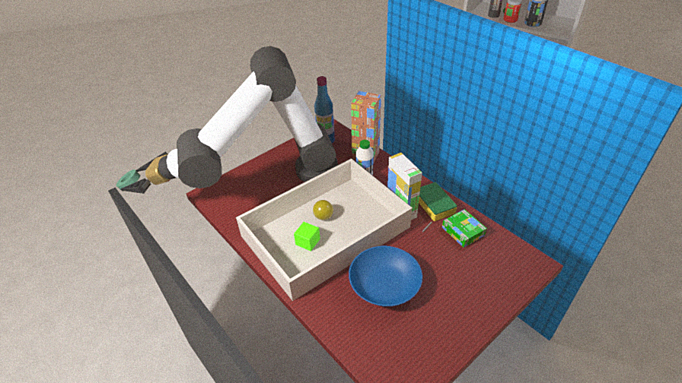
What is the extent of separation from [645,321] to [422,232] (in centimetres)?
118.7

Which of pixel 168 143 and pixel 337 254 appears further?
pixel 168 143

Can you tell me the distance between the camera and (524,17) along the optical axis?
94.03 inches

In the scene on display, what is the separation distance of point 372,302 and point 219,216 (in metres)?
0.519

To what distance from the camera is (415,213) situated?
4.149 ft

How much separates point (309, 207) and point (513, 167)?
2.222 feet

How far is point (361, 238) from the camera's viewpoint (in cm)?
113.3

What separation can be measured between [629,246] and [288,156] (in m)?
1.614

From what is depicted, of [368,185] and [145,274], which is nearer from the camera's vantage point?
[368,185]

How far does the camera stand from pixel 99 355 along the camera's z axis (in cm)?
177.5

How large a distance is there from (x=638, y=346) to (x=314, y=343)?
1.220 metres

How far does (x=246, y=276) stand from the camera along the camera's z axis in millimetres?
2019

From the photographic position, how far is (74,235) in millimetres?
2230

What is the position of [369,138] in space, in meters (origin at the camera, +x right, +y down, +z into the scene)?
(0.086, -0.160, 1.392)

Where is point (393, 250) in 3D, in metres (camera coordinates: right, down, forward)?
(0.133, 0.148, 1.154)

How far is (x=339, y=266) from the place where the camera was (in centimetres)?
114.3

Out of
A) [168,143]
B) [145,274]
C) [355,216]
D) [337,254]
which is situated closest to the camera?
[337,254]

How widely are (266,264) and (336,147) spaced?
52.2 cm

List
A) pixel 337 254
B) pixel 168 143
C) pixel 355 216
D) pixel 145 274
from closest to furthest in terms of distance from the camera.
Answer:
pixel 337 254
pixel 355 216
pixel 145 274
pixel 168 143

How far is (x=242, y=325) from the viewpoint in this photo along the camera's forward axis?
6.058ft

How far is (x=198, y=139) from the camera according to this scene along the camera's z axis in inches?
42.78

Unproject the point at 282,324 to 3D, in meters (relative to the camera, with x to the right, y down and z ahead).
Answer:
(-0.233, 0.535, 1.843)

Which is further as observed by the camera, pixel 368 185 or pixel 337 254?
pixel 368 185
